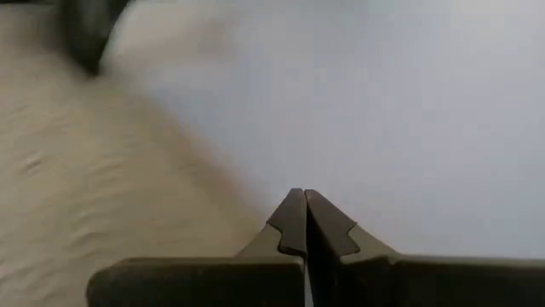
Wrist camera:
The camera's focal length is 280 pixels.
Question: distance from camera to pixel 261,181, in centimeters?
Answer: Pixel 261,181 sits about 14.4 cm away.

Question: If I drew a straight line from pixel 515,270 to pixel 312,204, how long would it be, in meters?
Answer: roughly 0.057 m

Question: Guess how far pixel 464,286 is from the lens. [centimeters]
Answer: The depth is 3.4 cm.

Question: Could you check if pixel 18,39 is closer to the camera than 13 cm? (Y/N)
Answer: N

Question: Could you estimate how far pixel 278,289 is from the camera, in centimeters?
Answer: It's roughly 3.5 cm from the lens.

